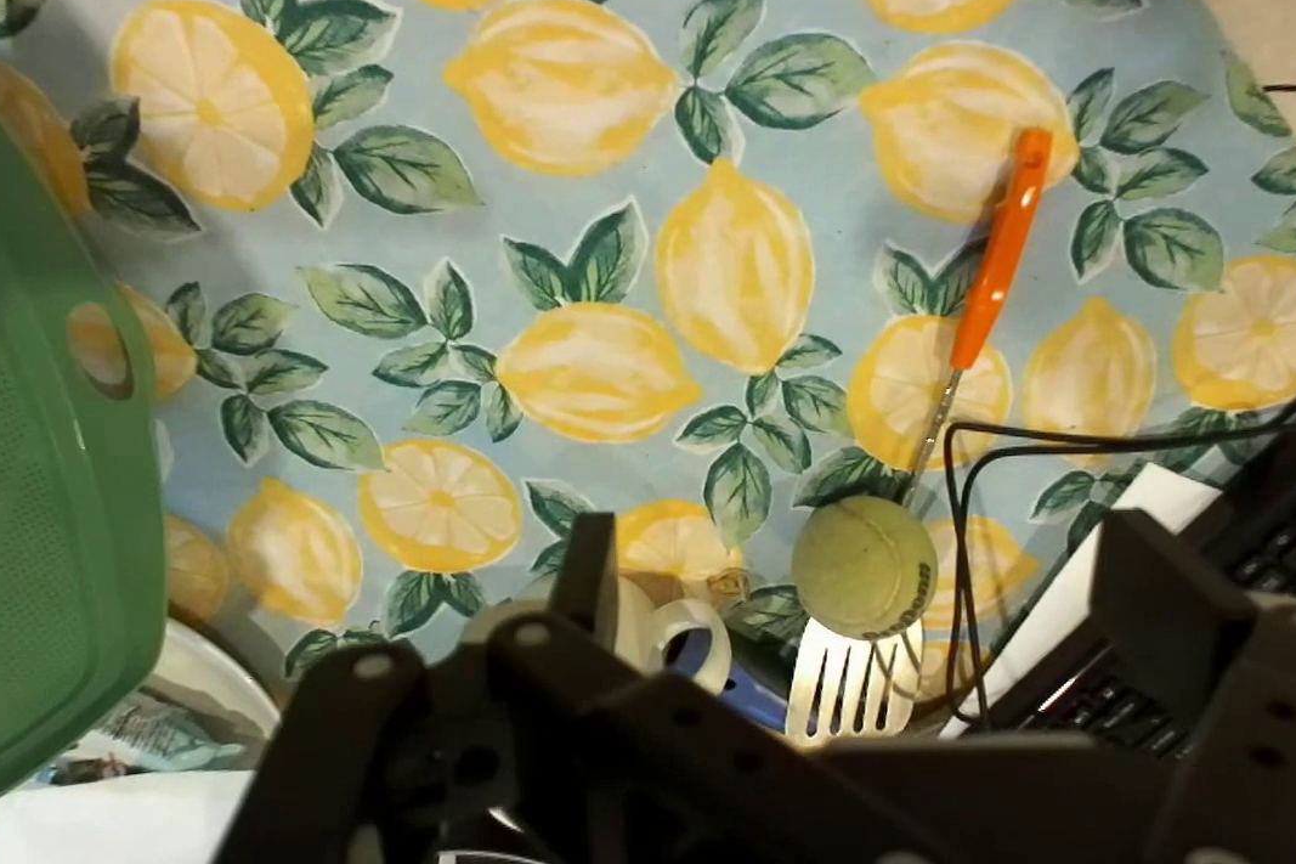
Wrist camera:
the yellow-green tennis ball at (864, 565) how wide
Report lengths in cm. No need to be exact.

6

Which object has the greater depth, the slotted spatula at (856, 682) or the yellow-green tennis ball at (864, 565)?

slotted spatula

